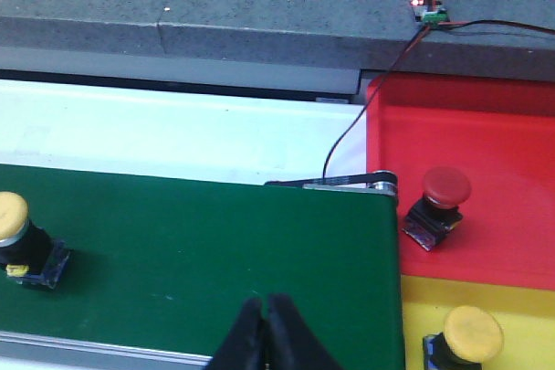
need to line the fingers up with the yellow button at (x=0, y=214), which way, left or right? Answer: left
How far is it from the fingertips to the large round red button at (x=445, y=185) (centimetres)? Answer: 28.8
depth from camera for the yellow button at (x=0, y=214)
I need it in centimetres. Answer: 29.4
